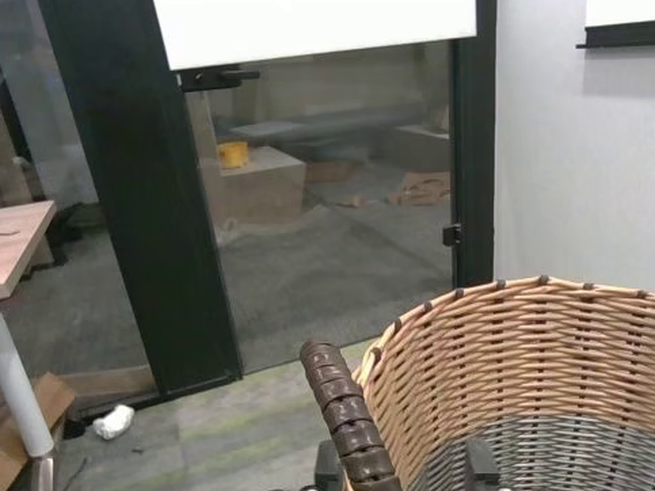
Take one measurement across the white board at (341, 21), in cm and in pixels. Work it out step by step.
Actual size ≈ 96.7 cm
Edges: (160, 21), (475, 21)
Size in the image = 475 - 160 = 315 px
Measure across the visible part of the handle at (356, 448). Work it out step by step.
Actual size ≈ 1.1 cm
Edges: (340, 455), (381, 438)
Size in the image = √((381 - 340)² + (455 - 438)²) = 44 px
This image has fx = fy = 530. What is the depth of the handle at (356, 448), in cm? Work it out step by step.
Depth = focal length · actual size / size in the image = 530 · 1.1 / 44 = 13.2 cm
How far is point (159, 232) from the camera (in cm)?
158.1
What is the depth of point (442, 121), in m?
1.864
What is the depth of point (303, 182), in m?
1.742
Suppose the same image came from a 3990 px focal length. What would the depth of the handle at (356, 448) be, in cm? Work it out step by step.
Depth = focal length · actual size / size in the image = 3990 · 1.1 / 44 = 99.8 cm
